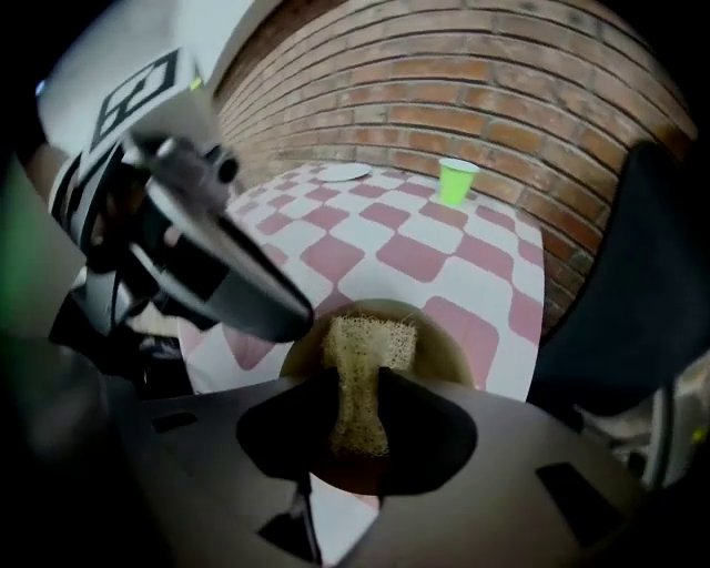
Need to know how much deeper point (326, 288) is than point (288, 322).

12cm

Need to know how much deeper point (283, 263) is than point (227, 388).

10cm

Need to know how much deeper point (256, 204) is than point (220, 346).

23cm

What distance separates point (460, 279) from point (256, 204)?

51cm

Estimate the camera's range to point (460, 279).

19cm

